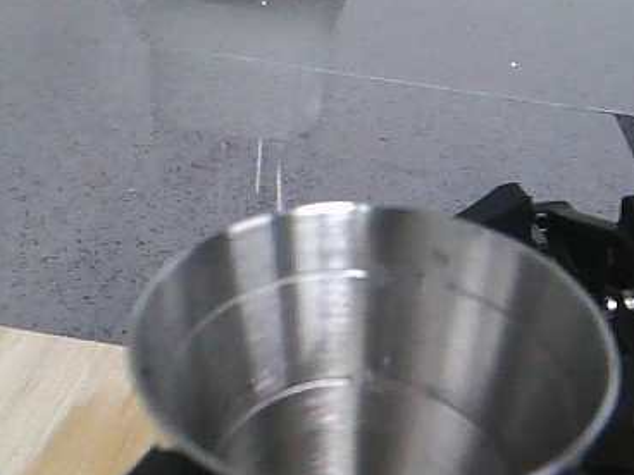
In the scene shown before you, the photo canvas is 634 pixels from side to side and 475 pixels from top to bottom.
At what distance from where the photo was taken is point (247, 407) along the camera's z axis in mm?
116

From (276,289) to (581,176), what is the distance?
1.583ft

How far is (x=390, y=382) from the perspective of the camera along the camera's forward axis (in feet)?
0.397

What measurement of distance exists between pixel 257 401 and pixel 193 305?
21 mm

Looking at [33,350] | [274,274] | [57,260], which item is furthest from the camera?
[57,260]

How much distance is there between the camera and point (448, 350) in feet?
0.376

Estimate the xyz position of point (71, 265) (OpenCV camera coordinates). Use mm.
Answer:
(-112, 13, 397)

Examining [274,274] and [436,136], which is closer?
[274,274]

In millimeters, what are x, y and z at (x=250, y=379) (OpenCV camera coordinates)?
(-9, 19, 115)

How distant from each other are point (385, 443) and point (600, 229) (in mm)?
176

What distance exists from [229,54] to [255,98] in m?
0.097

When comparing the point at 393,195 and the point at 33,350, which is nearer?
the point at 33,350

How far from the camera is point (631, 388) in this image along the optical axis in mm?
204

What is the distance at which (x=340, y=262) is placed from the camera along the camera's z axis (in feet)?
0.376

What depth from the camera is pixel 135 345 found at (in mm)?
88

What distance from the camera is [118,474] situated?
27.2cm

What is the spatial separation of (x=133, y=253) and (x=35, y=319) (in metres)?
0.065

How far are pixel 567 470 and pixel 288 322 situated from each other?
0.141ft

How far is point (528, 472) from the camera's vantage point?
94 mm

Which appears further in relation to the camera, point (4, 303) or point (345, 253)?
point (4, 303)

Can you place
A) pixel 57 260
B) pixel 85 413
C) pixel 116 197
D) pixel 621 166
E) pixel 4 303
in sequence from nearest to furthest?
pixel 85 413, pixel 4 303, pixel 57 260, pixel 116 197, pixel 621 166

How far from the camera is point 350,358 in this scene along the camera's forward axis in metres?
0.121

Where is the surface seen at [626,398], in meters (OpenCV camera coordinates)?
(0.074, 0.038, 0.201)
